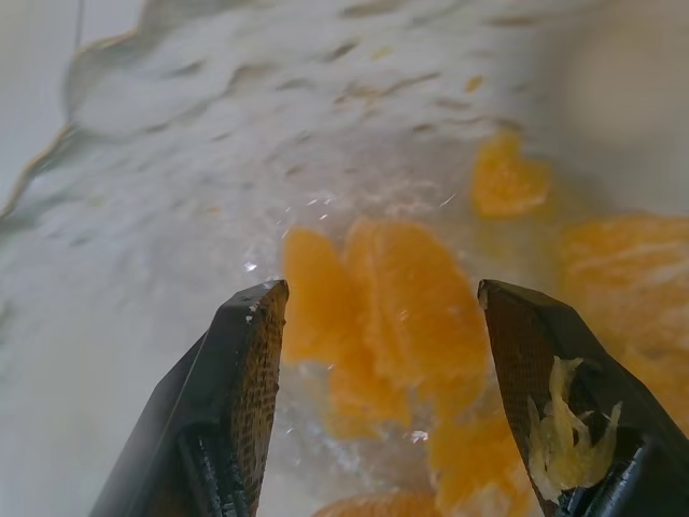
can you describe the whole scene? a pair of dark gripper fingers comes in from the bottom of the view, with soft orange chunks that look like citrus between and beyond them. the pieces sit on a wet, whitish surface with small greyish marks and a wavy, brownish edge at the upper left. some pale yellow, stringy bits are stuck to the right finger.
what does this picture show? two dark gripper fingers are reaching around some wet, pulpy orange pieces on a pale surface.
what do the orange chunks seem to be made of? soft fruit pulp, probably citrus
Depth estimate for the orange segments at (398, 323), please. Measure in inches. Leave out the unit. 4.0
